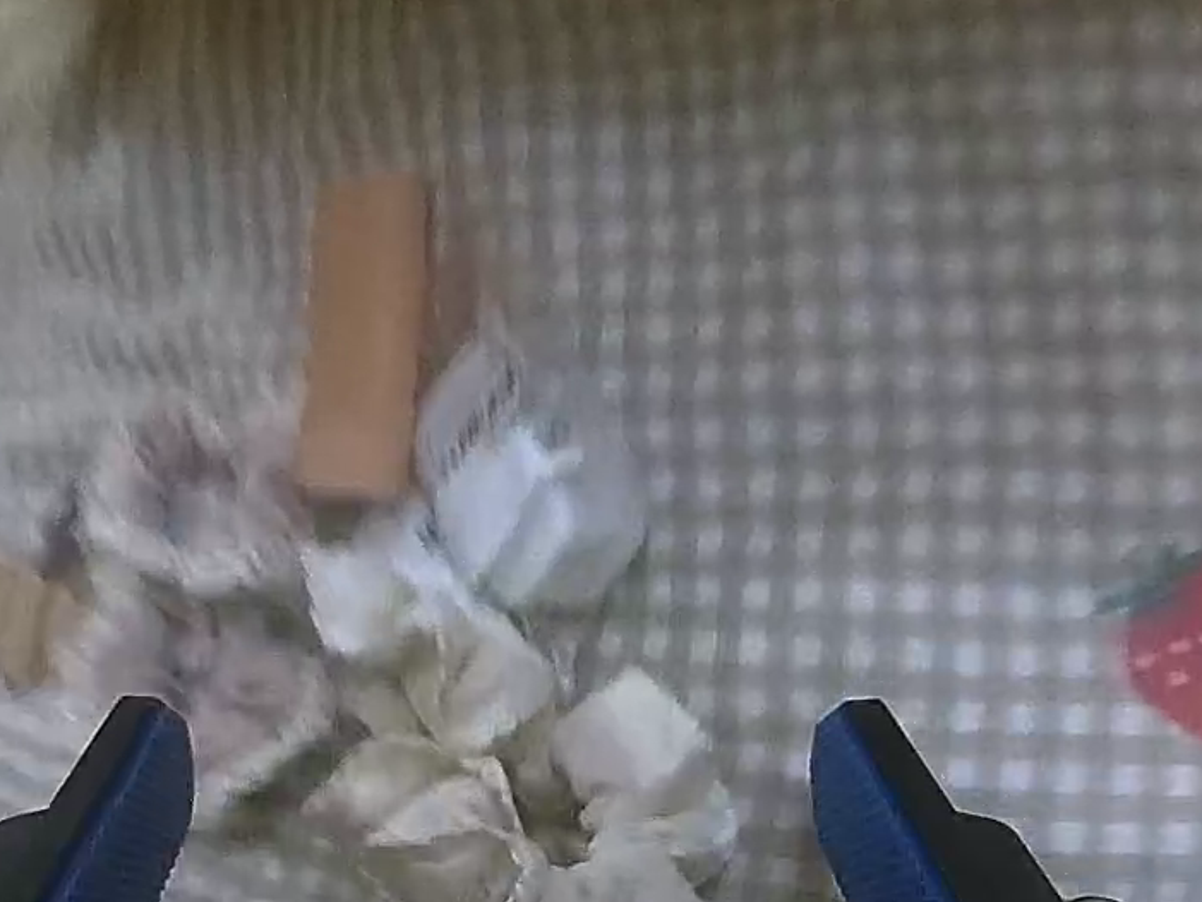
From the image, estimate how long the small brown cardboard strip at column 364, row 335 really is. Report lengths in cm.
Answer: Measured end to end, the small brown cardboard strip at column 364, row 335 is approximately 5.0 centimetres.
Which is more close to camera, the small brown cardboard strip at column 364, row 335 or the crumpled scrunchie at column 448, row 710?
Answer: Comparing how far the small brown cardboard strip at column 364, row 335 and the crumpled scrunchie at column 448, row 710 are from the camera, the nearer is the crumpled scrunchie.
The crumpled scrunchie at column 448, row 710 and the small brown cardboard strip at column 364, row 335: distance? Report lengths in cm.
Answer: The crumpled scrunchie at column 448, row 710 and the small brown cardboard strip at column 364, row 335 are 6.3 centimetres apart.
